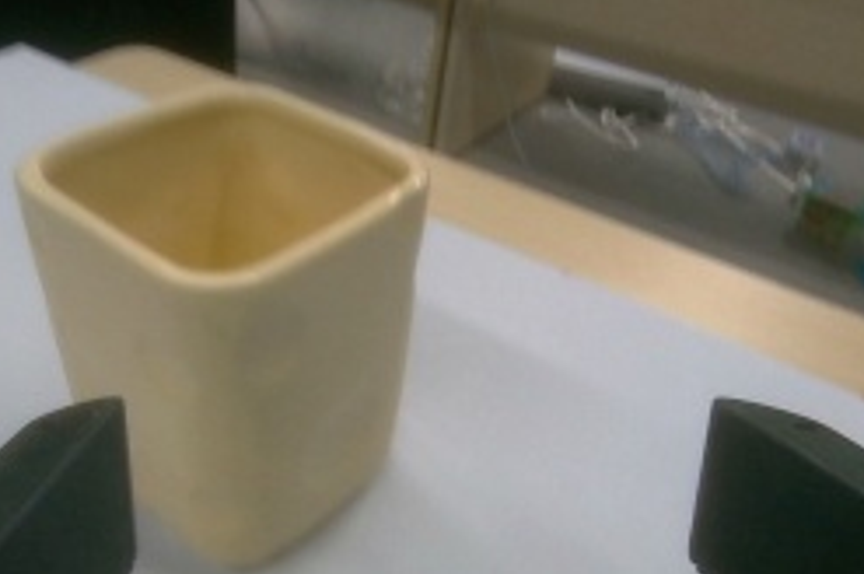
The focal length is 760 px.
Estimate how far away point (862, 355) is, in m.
0.365
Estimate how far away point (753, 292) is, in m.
0.396
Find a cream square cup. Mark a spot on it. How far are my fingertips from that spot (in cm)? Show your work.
Where the fingertips would meet: at (401, 433), depth ≈ 11.2 cm
Cream square cup: at (225, 211), depth ≈ 23.8 cm
Forward = object depth - fingertip depth = 23.8 - 11.2 = 12.6 cm
Right of the fingertips ≈ -4.5 cm
Down from the fingertips ≈ -6.2 cm
Distance = √(forward² + right² + down²) = √(12.6² + (-4.5)² + (-6.2)²) = 14.7 cm
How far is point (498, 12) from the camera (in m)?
1.536
